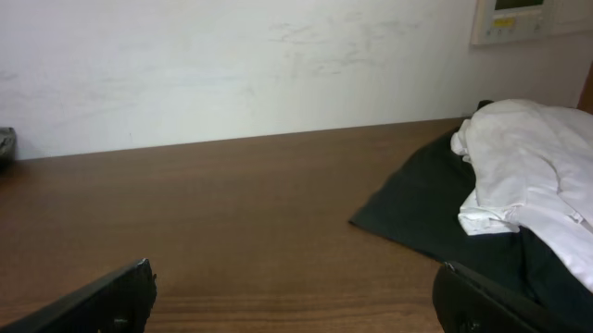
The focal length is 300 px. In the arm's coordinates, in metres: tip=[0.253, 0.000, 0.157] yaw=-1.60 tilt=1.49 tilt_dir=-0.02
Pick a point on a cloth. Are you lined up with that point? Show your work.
Cloth: at (409, 213)
Where the gripper would land, going straight down: below the picture
Error right in the picture: about 0.124 m
Error up in the picture: about 0.229 m
Picture right, in the arm's axes = (cos(yaw), sin(yaw)) = (cos(-1.60), sin(-1.60)) = (-0.029, -1.000)
Picture up, in the arm's axes = (-sin(yaw), cos(yaw)) = (1.000, -0.029)
Move = error right * picture right + error up * picture up = 0.124 * (-0.029, -1.000) + 0.229 * (1.000, -0.029) = (0.225, -0.131) m
Target = tip + move = (0.253, 0.000) + (0.225, -0.131) = (0.478, -0.131) m
Length of the move = sqrt(0.225^2 + (-0.131)^2) = 0.260 m
Lined up (within 0.02 m)? 0.260 >= 0.02, so no
